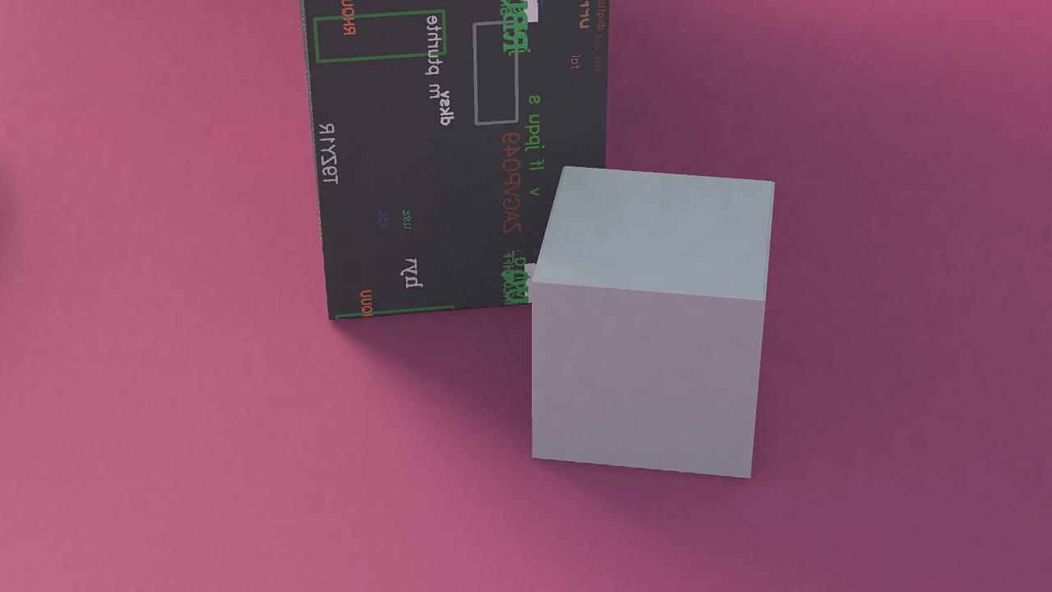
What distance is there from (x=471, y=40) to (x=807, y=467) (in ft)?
0.300

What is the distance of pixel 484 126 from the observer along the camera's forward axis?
1.045ft

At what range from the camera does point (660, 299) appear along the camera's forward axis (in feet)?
0.924

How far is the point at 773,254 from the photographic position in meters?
0.356

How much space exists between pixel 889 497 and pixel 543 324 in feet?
0.208

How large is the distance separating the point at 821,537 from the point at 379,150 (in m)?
0.101

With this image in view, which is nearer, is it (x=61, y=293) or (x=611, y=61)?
(x=61, y=293)

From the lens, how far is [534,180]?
326 millimetres

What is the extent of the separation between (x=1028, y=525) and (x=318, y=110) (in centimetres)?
13.6

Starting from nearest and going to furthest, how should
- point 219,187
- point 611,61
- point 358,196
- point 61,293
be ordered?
point 358,196, point 61,293, point 219,187, point 611,61

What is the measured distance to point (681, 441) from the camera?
0.296m

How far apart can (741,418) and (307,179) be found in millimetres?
128

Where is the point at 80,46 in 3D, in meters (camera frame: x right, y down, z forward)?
(-0.106, -0.060, 0.433)

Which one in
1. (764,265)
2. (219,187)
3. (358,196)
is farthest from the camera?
(219,187)

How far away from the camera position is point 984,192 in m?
0.375

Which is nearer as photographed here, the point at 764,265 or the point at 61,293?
the point at 764,265

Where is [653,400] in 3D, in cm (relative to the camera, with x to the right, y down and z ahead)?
(2.1, 1.7, 29.3)

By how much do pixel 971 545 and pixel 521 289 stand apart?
9.8 centimetres

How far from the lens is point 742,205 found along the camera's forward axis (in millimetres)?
301

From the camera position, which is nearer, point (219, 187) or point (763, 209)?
point (763, 209)

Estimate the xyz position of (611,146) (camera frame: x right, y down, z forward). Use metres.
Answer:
(0.018, -0.032, 0.392)

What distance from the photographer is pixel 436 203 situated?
1.069 feet

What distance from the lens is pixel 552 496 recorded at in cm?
29.6
